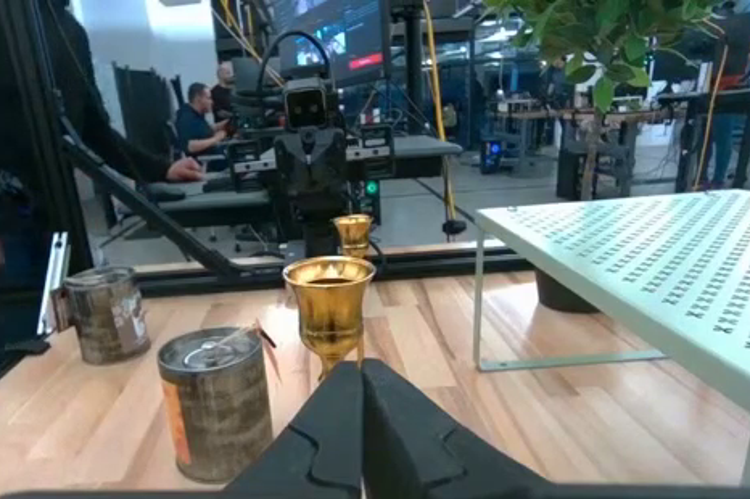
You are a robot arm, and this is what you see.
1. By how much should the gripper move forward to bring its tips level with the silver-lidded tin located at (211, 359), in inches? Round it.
Approximately 9 in.
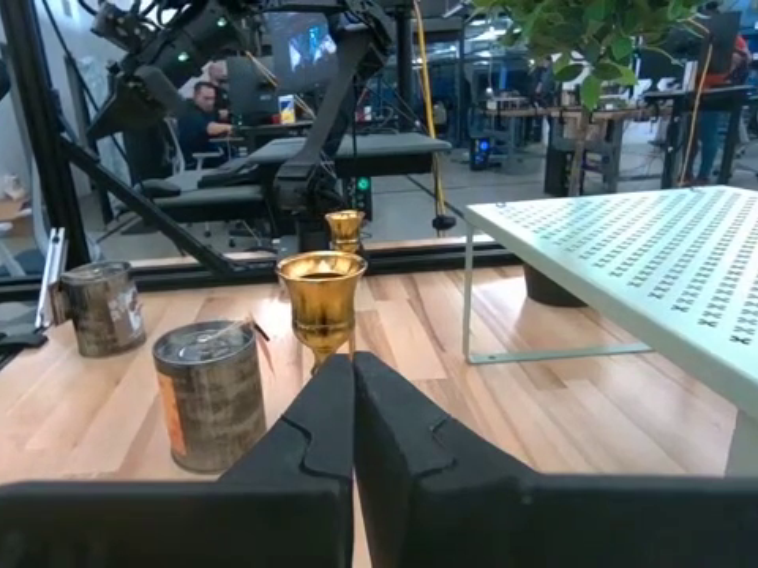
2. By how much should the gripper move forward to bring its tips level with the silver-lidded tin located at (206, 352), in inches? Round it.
Approximately 9 in.
